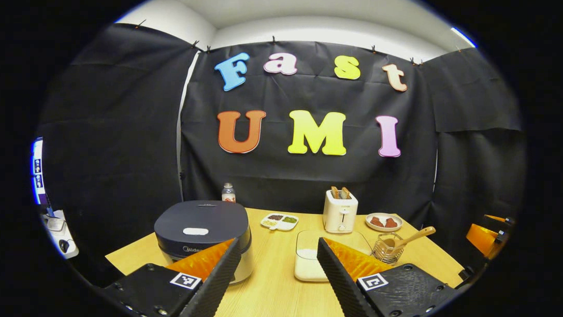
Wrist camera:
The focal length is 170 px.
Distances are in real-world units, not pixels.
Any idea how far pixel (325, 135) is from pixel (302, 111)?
roughly 210 millimeters
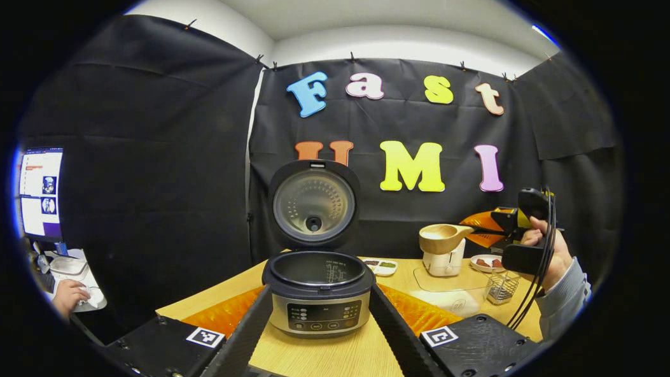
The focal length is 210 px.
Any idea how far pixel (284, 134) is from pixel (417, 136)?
roughly 738 millimeters
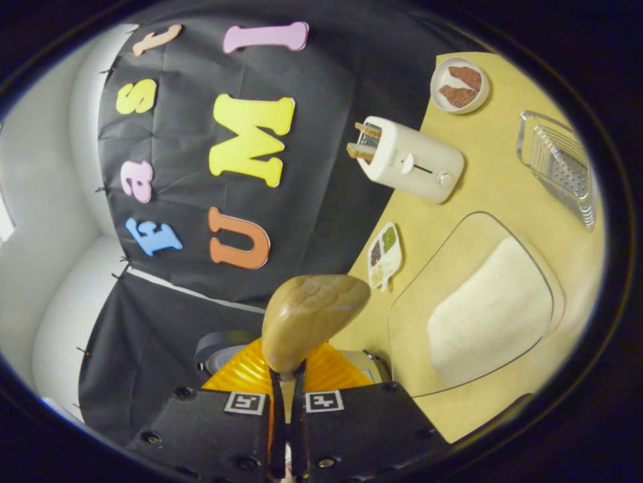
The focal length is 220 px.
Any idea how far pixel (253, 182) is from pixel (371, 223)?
roughly 468 millimeters
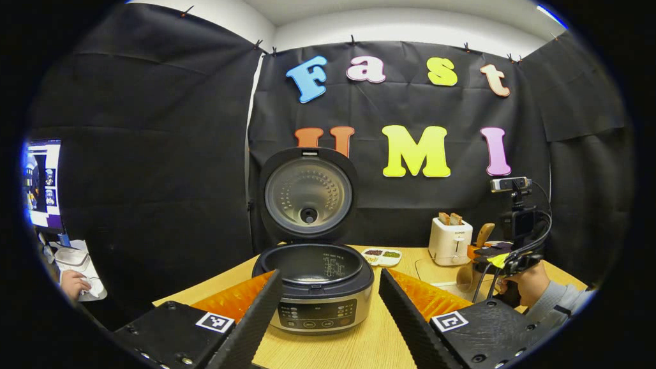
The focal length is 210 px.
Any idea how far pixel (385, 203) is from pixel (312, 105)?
roughly 709 millimeters
